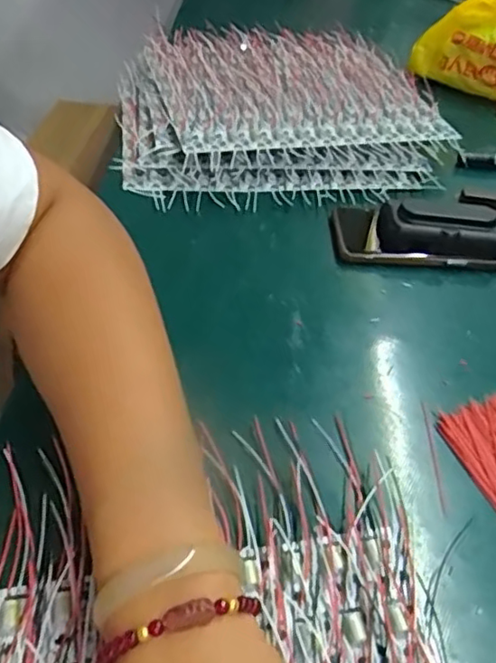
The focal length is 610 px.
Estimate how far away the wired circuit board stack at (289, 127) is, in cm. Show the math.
Edge pixels: (120, 148), (459, 136)
Actual size ≈ 37.8 cm
Size in the image = √((459 - 120)² + (148 - 136)²) = 339 px
Depth = focal length · actual size / size in the image = 610 · 37.8 / 339 = 68.0 cm
